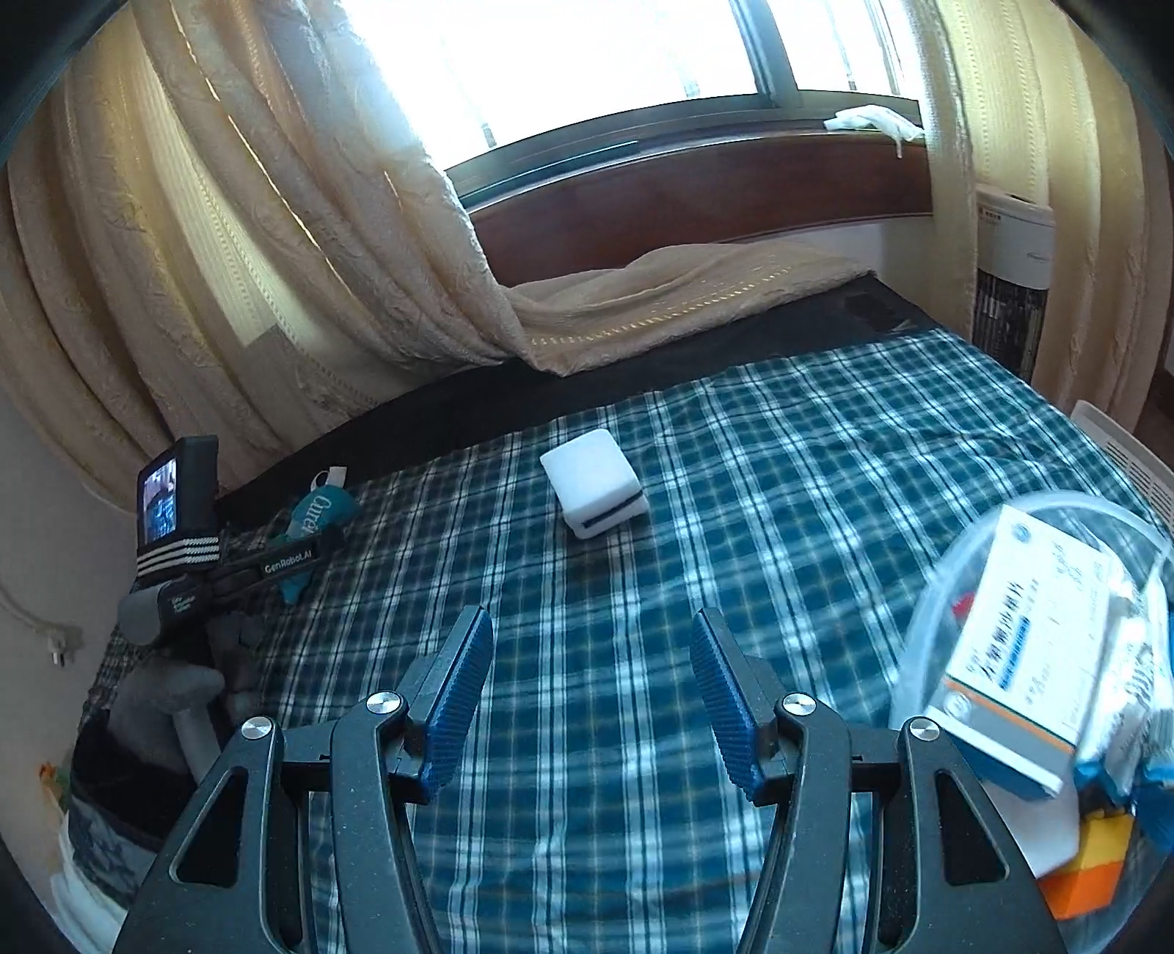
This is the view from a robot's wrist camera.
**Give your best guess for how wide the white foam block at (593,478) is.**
1.7 inches

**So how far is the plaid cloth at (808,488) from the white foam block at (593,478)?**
4.8 inches

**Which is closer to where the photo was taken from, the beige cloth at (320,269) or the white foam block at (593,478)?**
the white foam block

